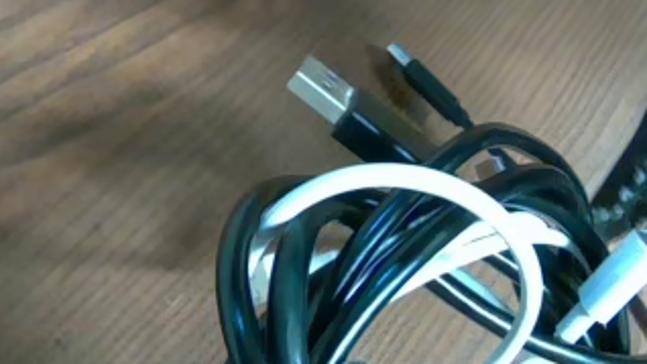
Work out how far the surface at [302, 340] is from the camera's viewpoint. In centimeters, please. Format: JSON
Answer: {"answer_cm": 9.1}
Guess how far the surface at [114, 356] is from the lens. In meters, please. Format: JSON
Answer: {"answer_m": 0.206}
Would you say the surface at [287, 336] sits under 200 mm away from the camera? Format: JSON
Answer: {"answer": true}
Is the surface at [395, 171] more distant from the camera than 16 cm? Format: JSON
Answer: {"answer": false}
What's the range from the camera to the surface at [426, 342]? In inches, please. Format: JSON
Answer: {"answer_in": 9.8}
